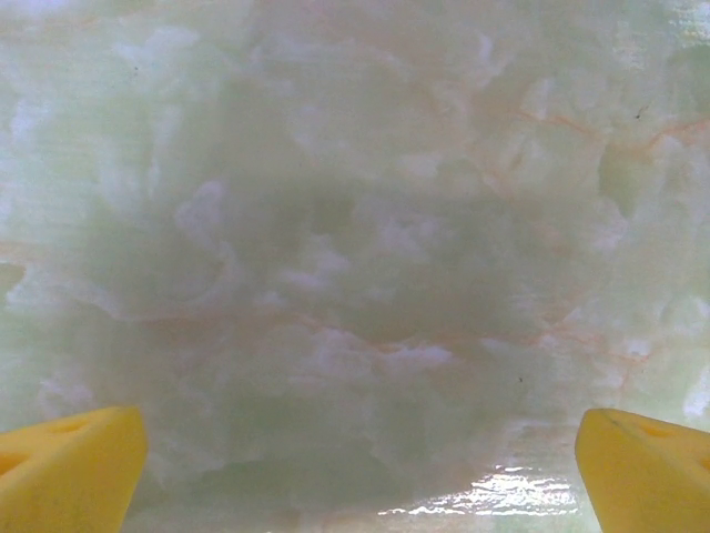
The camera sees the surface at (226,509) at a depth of 0.104 metres.
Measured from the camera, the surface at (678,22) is 0.123 metres away.
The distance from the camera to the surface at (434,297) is 0.112 metres.
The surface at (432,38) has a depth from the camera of 0.113 metres.
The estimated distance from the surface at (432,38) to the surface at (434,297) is 0.067 metres.
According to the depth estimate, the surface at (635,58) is 0.121 metres from the camera.
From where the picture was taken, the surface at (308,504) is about 0.106 metres away.
